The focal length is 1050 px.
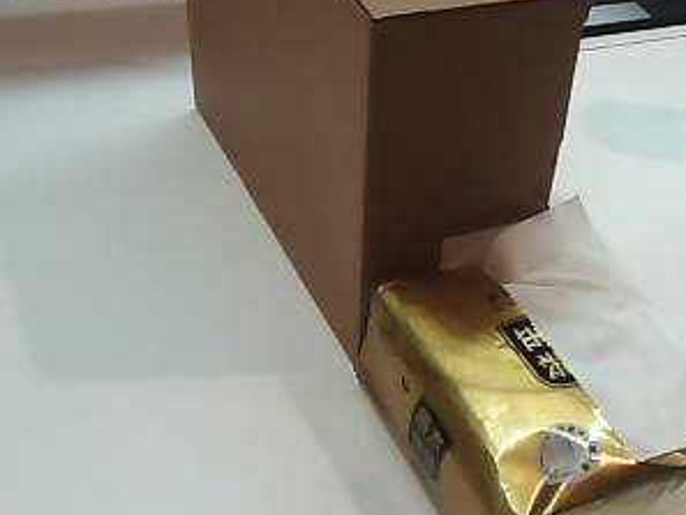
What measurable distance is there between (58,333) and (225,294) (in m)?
0.073

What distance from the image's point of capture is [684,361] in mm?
411

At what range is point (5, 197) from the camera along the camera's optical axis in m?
0.555

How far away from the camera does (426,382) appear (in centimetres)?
40.1

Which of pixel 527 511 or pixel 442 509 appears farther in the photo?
pixel 442 509

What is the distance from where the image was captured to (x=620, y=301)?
1.400ft

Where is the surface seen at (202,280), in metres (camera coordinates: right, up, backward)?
(-0.065, -0.011, -0.514)

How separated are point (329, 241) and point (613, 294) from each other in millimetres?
126

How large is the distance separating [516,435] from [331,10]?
0.561 feet

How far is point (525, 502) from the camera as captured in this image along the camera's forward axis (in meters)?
0.352

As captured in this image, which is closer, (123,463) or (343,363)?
(123,463)

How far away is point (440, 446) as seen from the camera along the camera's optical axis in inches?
15.51

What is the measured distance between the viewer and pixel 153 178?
1.891ft

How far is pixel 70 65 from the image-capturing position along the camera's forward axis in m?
0.661

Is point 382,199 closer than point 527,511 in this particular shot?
No

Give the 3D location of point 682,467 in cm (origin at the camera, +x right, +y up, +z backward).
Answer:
(12.2, -7.6, -36.4)

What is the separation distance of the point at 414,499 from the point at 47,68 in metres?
0.373

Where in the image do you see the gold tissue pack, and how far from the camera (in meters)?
(546, 444), 0.362 meters
